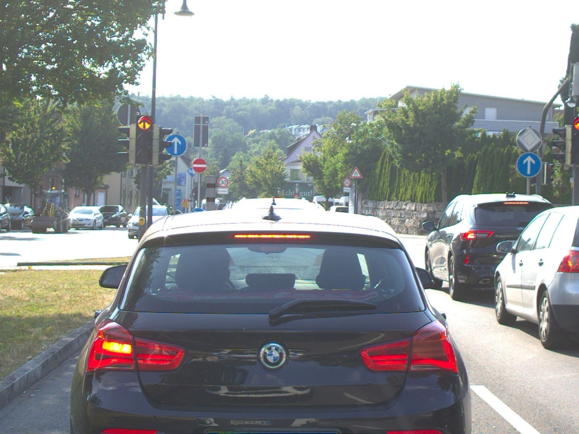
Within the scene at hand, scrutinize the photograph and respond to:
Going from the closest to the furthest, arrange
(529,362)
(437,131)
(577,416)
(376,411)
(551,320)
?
(376,411) < (577,416) < (529,362) < (551,320) < (437,131)

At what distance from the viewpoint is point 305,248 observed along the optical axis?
532cm

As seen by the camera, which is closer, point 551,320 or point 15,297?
point 551,320

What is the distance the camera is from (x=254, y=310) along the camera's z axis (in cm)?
522

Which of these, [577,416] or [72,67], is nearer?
[577,416]

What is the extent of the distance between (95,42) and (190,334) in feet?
37.6

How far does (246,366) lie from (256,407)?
17cm

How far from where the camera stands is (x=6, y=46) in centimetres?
1527

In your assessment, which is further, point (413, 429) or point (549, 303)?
point (549, 303)

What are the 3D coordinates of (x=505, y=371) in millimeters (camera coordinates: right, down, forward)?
(1915, 1365, 11009)

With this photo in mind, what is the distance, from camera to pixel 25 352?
10899mm

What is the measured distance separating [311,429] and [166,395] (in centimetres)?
59

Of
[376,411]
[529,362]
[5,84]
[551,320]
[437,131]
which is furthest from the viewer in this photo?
[437,131]

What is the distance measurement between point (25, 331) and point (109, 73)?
214 inches

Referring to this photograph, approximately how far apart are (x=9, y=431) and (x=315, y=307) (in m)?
3.37

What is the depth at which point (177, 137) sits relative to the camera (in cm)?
3234

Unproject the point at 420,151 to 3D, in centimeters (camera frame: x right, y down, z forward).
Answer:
(650, -323, 6164)

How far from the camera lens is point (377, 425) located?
4.82 meters

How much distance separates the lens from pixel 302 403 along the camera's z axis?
15.9 feet

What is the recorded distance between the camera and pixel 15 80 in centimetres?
1552

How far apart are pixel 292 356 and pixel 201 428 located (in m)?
0.45

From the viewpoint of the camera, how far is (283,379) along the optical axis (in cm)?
486

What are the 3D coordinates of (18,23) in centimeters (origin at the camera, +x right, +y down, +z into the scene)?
(-332, -236, 1517)
